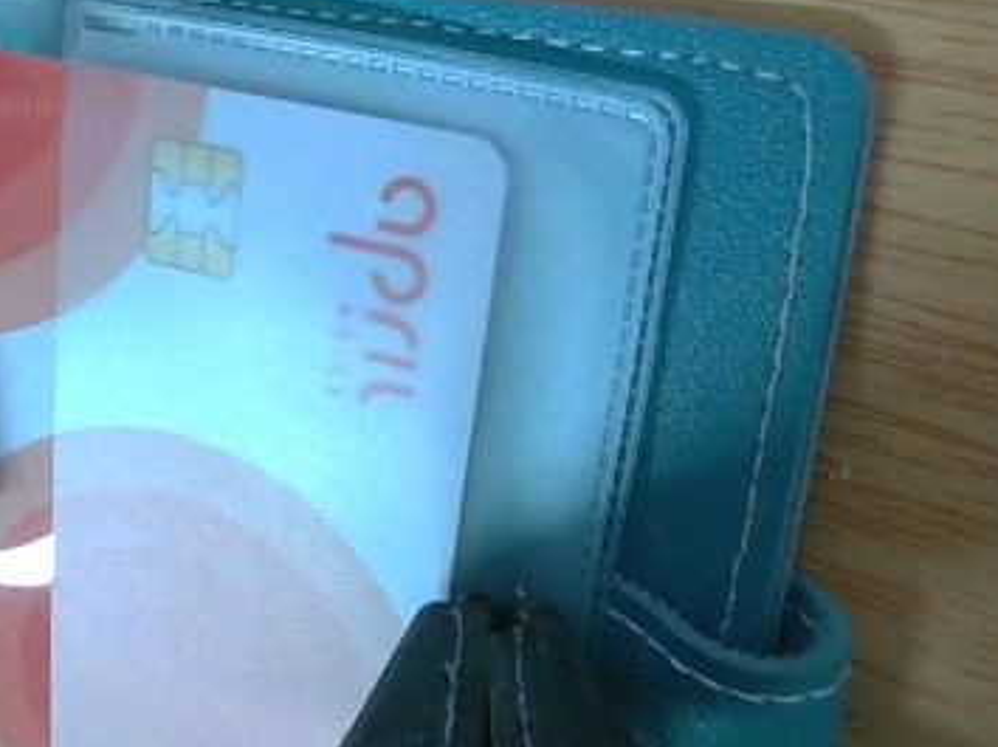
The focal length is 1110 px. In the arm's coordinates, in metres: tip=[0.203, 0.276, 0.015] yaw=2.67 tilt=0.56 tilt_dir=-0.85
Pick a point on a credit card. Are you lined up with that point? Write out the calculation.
Credit card: at (204, 303)
Spot straight below the gripper: (535, 616)
Offset right in the picture ≈ -0.024 m
Offset up in the picture ≈ 0.030 m
Picture right, in the arm's axes = (cos(yaw), sin(yaw)) = (cos(2.67), sin(2.67)) = (-0.891, 0.454)
Picture up, in the arm's axes = (-sin(yaw), cos(yaw)) = (-0.454, -0.891)
Move = offset right × picture right + offset up × picture up = -0.024 × (-0.891, 0.454) + 0.030 × (-0.454, -0.891) = (0.008, -0.038) m
Goal = tip + move = (0.203, 0.276) + (0.008, -0.038) = (0.211, 0.238) m
Distance to move = √(0.008² + (-0.038)²) = 0.039 m
Lined up (within 0.02 m)? 0.039 ≥ 0.02, so no
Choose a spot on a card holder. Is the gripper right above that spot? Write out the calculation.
Card holder: at (720, 649)
Spot straight below the gripper: (535, 616)
Offset right in the picture ≈ 0.020 m
Offset up in the picture ≈ 0.008 m, ignoring height (the point only appears below the landing spot because of the viewpoint)
Picture right, in the arm's axes = (cos(yaw), sin(yaw)) = (cos(2.67), sin(2.67)) = (-0.891, 0.454)
Picture up, in the arm's axes = (-sin(yaw), cos(yaw)) = (-0.454, -0.891)
Move = offset right × picture right + offset up × picture up = 0.020 × (-0.891, 0.454) + 0.008 × (-0.454, -0.891) = (-0.021, 0.002) m
Goal = tip + move = (0.203, 0.276) + (-0.021, 0.002) = (0.182, 0.278) m
Distance to move = √((-0.021)² + 0.002²) = 0.021 m
Lined up (within 0.02 m)? 0.021 ≥ 0.02, so no
